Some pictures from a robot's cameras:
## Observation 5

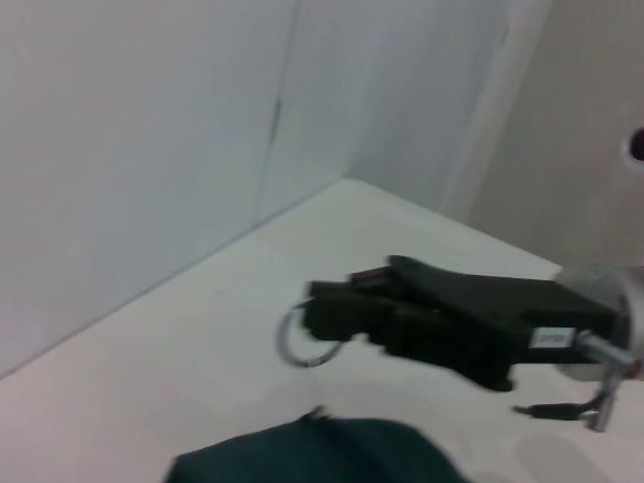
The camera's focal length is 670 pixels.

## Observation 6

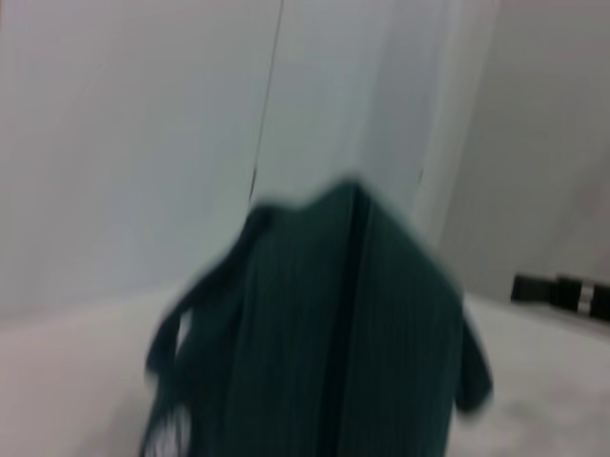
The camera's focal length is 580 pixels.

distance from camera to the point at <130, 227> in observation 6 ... 605mm
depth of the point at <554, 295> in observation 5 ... 355mm
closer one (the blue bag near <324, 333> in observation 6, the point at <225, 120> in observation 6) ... the blue bag near <324, 333> in observation 6
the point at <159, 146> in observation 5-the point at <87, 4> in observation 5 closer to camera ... the point at <87, 4> in observation 5
